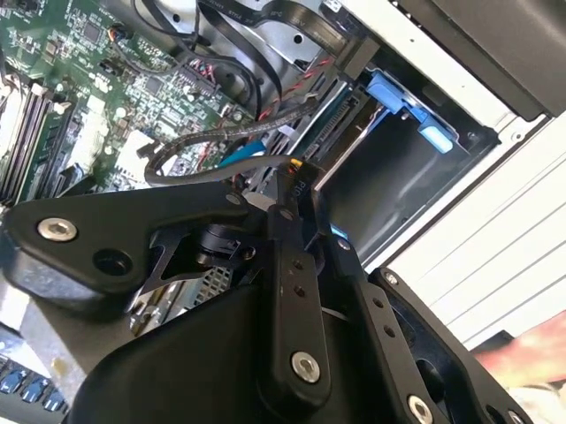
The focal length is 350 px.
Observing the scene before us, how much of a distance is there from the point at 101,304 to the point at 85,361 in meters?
0.010

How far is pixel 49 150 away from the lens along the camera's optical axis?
0.317 metres

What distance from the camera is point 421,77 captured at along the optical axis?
0.491 ft

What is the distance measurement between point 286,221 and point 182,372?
0.062 m

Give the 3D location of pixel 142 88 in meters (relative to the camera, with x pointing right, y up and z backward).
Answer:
(-0.118, 0.103, -0.295)

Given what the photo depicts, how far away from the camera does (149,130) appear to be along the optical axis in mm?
311

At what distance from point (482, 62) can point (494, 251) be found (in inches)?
11.33

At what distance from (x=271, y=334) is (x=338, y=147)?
0.389 ft

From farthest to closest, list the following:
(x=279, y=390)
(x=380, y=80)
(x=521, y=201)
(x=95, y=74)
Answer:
(x=521, y=201) → (x=95, y=74) → (x=380, y=80) → (x=279, y=390)

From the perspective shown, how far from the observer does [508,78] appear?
5.26 inches

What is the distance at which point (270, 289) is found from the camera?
0.085 meters

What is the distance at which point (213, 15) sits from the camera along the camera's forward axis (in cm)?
26.7

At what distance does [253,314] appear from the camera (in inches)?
3.26

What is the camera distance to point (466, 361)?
90 mm

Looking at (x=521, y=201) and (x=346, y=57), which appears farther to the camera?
(x=521, y=201)

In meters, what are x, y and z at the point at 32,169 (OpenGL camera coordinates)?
(-0.231, 0.038, -0.321)

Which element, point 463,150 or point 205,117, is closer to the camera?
point 463,150

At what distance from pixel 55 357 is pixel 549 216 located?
1.333ft

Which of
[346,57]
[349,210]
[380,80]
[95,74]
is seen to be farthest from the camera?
[95,74]

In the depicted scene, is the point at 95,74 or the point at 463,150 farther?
the point at 95,74

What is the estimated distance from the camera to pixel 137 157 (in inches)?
12.65

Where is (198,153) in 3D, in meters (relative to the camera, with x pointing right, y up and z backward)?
(-0.075, 0.052, -0.316)

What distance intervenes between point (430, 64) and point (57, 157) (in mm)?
335
